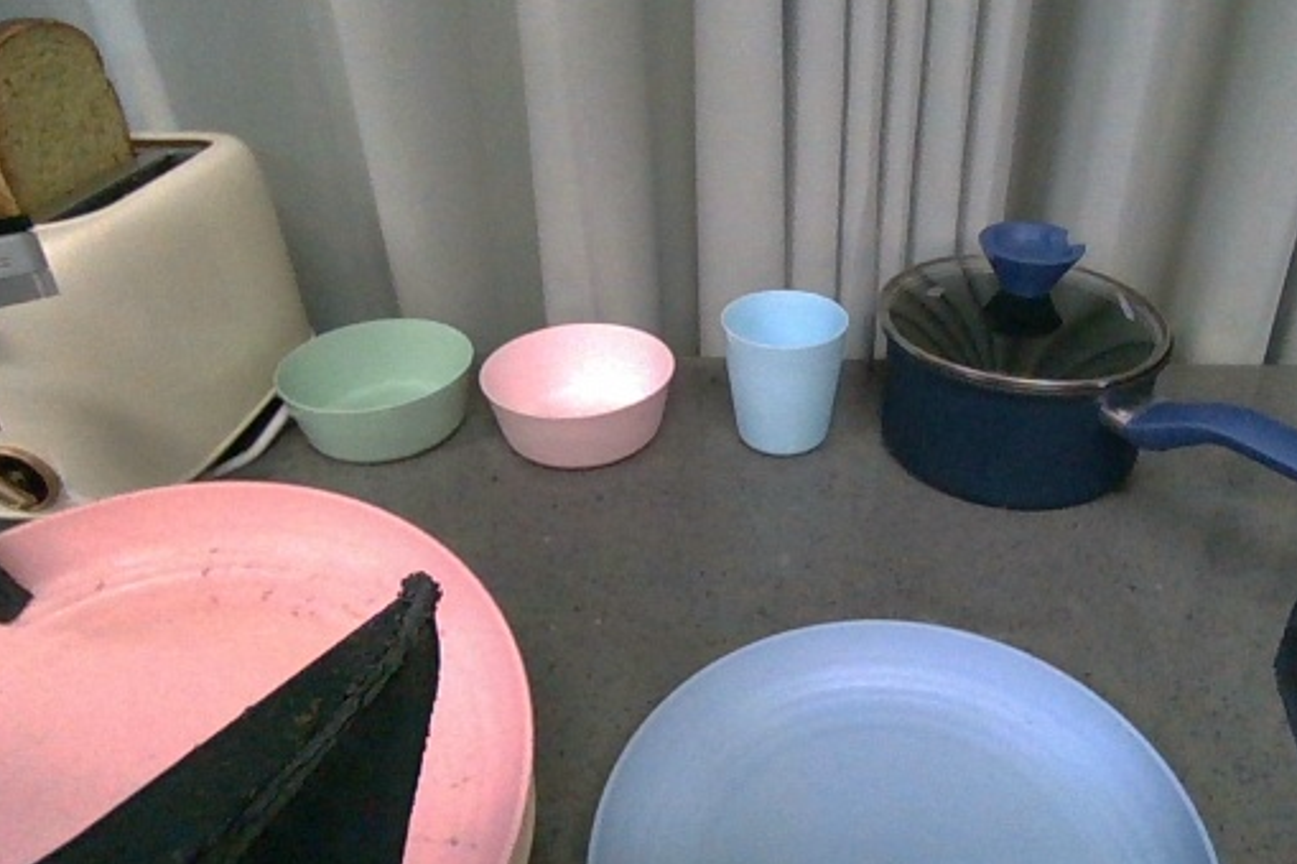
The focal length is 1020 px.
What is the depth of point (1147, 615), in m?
0.499
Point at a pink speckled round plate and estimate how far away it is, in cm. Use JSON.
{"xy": [192, 595], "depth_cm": 39.2}
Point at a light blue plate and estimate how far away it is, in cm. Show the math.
Position in the image: (859, 806)
Opposite edges: (600, 809), (1193, 809)
Size in the image = 1193 − 600 = 593 px
True size ≈ 22.0 cm
Depth = focal length × true size ÷ size in the image = 1020 × 22.0 ÷ 593 = 37.8 cm
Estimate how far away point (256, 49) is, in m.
0.651
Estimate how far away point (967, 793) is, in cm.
40.1
